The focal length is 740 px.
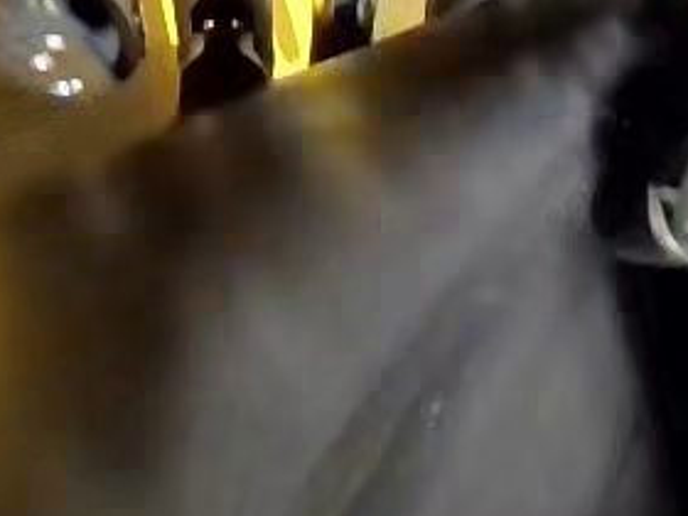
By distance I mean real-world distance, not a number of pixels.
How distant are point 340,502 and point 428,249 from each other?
0.106 feet

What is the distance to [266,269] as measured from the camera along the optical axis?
0.268 feet

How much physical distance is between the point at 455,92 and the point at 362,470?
0.049 metres

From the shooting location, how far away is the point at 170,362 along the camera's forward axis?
0.071 metres

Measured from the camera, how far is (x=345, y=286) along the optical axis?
3.43 inches

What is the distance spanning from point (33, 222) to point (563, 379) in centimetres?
7.4

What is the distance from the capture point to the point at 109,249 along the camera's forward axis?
2.93 inches

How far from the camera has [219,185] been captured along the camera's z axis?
0.278 feet

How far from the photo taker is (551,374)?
106mm

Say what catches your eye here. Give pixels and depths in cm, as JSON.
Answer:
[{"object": "housing", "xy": [251, 340], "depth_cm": 7.7}]

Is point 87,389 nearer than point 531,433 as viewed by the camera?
Yes

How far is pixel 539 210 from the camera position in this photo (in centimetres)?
10.2

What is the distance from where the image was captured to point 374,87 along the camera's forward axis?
0.311 ft

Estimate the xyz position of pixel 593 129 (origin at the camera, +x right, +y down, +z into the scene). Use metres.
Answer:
(0.035, -0.018, 0.102)

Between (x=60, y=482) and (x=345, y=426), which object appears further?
(x=345, y=426)

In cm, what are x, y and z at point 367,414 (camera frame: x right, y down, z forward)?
(0.3, 1.7, 8.4)

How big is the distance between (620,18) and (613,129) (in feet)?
0.049
